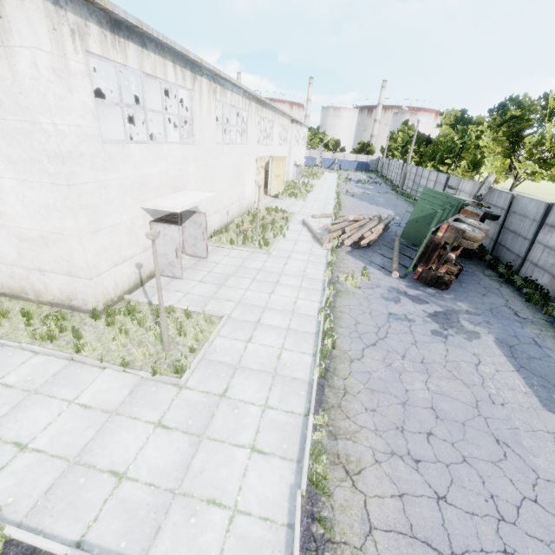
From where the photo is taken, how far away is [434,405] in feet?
21.8

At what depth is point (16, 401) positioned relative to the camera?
19.2 feet

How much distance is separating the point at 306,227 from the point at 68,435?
1693 cm

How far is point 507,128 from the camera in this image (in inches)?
803

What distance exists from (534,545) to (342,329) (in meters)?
5.70

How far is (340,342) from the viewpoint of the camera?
27.9 feet

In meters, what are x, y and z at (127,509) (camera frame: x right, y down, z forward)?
(-2.35, 3.64, 4.36)

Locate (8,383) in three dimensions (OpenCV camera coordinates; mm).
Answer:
(-6061, 2391, 6246)

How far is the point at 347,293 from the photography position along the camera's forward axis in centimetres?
1134

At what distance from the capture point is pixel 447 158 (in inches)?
1181

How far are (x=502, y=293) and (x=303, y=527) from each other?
13085 mm

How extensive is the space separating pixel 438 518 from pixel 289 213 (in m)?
19.3

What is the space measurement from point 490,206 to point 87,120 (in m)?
21.4

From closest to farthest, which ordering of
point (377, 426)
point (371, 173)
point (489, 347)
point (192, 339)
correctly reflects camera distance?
point (377, 426) → point (192, 339) → point (489, 347) → point (371, 173)

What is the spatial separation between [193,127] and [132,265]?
22.9ft

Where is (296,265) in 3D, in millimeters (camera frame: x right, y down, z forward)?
(905, -568, 13469)

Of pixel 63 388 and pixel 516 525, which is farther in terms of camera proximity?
pixel 63 388

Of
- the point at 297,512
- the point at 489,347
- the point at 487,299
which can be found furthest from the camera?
the point at 487,299

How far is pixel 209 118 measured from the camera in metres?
13.6

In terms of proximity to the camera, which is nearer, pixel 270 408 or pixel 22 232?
pixel 270 408

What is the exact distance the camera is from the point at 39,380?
639 cm

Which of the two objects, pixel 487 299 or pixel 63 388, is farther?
pixel 487 299

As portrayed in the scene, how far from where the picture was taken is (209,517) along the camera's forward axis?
14.3 ft
